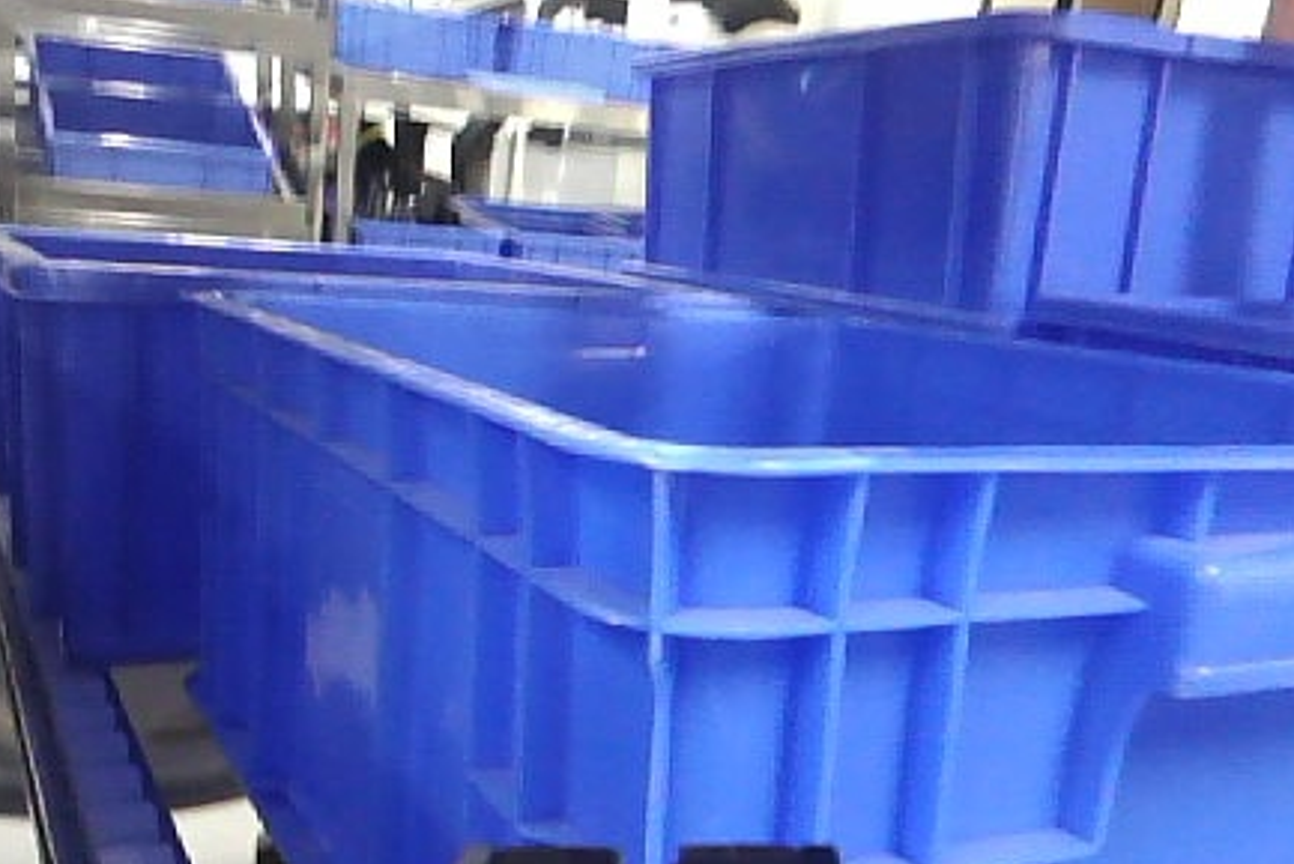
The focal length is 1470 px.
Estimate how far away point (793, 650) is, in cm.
26.5
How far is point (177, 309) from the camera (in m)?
0.602
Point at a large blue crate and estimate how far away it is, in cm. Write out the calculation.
Location: (990, 162)
Opposite edges: (1048, 16), (1048, 291)
Apparent size = 291 - 16 = 275 px
Real size ≈ 14.6 cm
Depth = focal length * real size / apparent size = 1470 * 14.6 / 275 = 78.0 cm
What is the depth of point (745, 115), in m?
1.068
